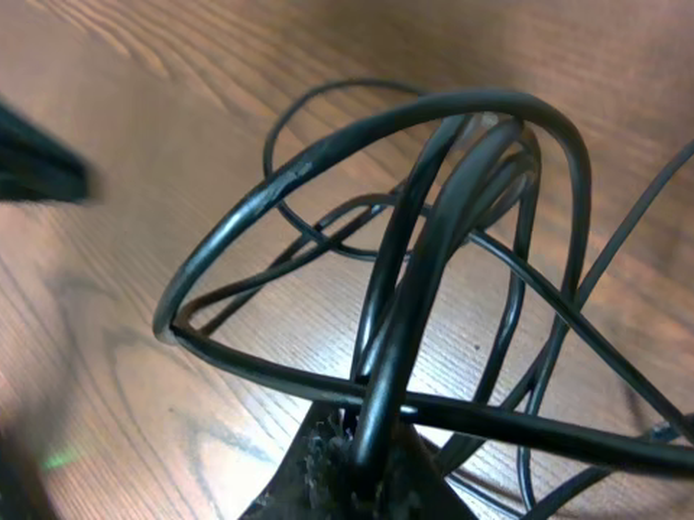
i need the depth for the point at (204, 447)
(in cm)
Around 33.6 cm.
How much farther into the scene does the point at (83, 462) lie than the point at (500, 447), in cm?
Around 13.8 cm.
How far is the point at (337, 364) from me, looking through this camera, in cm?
Around 29.7 cm.
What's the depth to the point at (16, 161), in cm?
Around 14.6 cm.
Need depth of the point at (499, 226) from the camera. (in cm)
Around 26.5 cm.
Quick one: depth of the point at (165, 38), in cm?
Around 39.9 cm.
